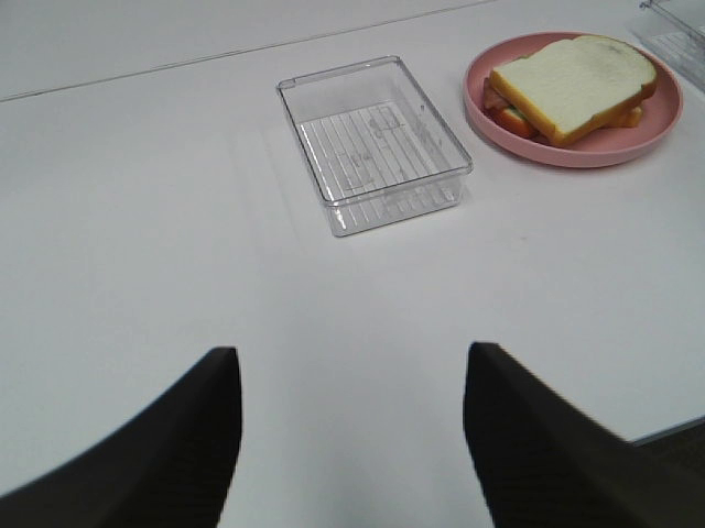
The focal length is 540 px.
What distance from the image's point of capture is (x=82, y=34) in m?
0.739

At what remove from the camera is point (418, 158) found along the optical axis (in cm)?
53.8

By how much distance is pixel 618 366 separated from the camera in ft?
1.255

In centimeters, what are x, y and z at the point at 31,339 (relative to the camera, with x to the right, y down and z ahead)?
(-24.6, 7.7, 42.4)

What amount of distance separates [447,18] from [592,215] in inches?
14.63

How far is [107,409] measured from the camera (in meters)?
0.382

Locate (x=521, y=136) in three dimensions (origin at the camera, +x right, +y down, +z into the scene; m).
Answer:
(0.170, -0.102, 0.541)

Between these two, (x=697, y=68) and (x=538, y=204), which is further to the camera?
(x=697, y=68)

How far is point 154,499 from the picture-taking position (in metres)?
0.071

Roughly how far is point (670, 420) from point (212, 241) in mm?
372

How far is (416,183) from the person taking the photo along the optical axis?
453 mm

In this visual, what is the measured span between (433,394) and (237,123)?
1.203ft

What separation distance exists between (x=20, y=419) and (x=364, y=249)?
28.1 centimetres

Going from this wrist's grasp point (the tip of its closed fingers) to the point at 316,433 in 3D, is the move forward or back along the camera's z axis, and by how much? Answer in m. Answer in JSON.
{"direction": "forward", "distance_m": 0.240}

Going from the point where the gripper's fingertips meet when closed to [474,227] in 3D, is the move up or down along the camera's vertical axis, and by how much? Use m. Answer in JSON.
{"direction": "up", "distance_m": 0.043}

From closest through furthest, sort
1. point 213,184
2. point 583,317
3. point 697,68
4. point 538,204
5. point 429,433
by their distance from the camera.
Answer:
1. point 429,433
2. point 583,317
3. point 538,204
4. point 213,184
5. point 697,68

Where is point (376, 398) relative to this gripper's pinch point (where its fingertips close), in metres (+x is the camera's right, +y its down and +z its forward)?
(0.018, 0.078, 0.255)

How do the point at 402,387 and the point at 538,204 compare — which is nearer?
the point at 402,387

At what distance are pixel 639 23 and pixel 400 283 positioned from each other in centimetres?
50.2

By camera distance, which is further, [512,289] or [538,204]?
[538,204]

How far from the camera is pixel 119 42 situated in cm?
72.0

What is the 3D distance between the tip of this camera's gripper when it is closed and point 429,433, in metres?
0.260

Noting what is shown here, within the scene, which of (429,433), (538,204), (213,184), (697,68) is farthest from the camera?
(697,68)

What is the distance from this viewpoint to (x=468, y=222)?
18.93 inches

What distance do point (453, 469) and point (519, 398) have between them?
278mm

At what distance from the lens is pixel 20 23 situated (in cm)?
76.9

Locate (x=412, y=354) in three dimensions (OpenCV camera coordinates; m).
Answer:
(0.045, 0.084, 0.396)
